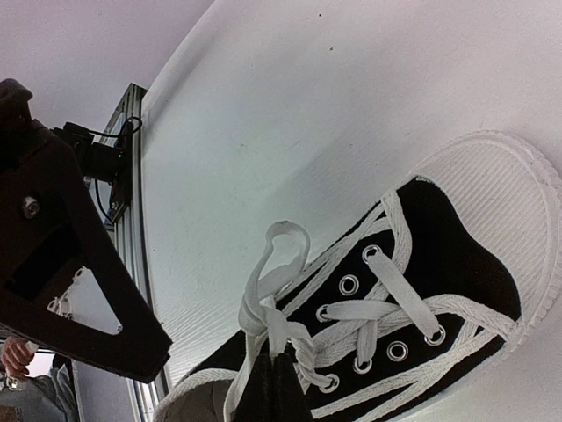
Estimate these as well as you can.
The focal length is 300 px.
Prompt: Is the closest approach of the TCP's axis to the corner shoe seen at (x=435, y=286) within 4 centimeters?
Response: no

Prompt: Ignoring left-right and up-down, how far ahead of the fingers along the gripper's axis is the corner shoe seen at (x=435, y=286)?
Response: ~1.7 centimeters

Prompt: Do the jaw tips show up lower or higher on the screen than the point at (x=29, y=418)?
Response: higher

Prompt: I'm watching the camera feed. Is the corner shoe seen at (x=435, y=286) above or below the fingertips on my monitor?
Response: above

